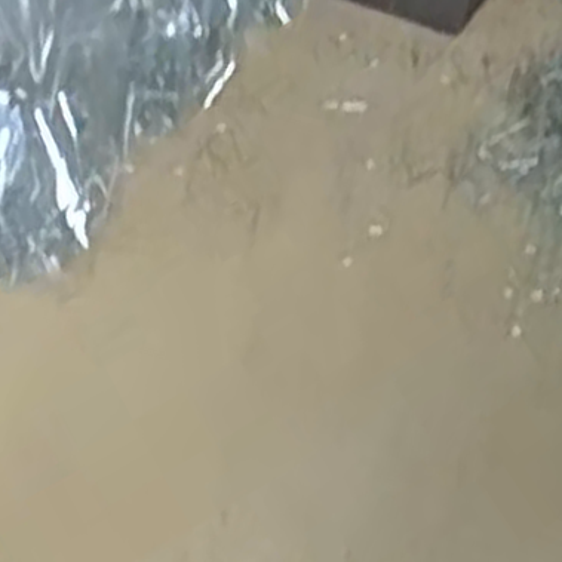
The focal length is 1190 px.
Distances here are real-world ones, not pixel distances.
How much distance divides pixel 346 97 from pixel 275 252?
0.142 meters

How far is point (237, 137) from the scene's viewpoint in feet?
2.060

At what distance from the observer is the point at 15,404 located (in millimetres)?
476

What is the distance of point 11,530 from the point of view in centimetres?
42.9

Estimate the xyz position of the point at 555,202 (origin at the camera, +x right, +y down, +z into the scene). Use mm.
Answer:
(139, -39, 610)

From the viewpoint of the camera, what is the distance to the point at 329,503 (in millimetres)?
460

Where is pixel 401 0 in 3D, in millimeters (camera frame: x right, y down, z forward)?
(72, -169, 732)

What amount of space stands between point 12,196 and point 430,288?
197mm

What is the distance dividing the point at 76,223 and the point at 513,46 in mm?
316

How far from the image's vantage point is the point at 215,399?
489 millimetres

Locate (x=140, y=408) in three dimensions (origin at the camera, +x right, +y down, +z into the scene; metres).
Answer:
(-0.058, 0.052, 0.482)

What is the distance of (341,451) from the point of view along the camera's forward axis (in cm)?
48.0

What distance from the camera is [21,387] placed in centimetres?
48.2

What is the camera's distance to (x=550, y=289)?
569 mm

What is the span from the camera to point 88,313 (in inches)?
20.22

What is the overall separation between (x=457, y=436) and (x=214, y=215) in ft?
0.535
